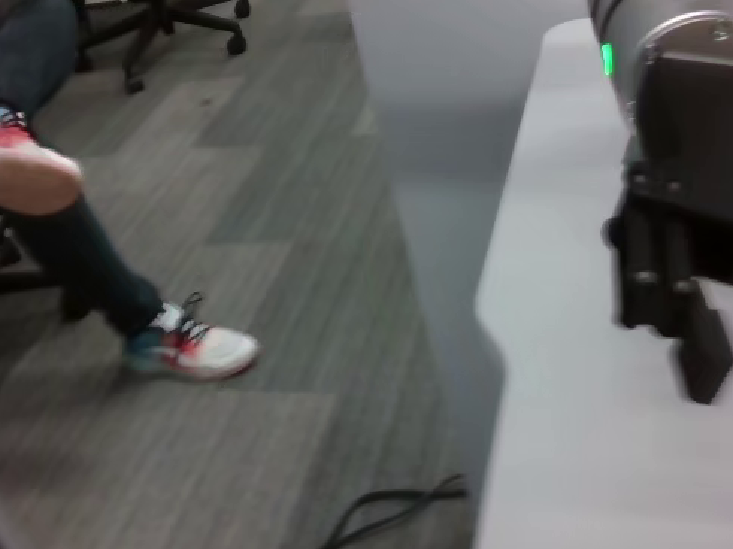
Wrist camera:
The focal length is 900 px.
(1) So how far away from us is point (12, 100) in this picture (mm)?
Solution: 1527 mm
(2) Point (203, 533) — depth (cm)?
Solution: 136.5 cm
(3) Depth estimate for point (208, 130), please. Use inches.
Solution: 102.2 in
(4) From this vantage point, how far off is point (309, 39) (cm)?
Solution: 302.0 cm
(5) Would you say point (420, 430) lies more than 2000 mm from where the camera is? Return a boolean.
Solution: false
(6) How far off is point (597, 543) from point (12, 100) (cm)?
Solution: 141.5 cm
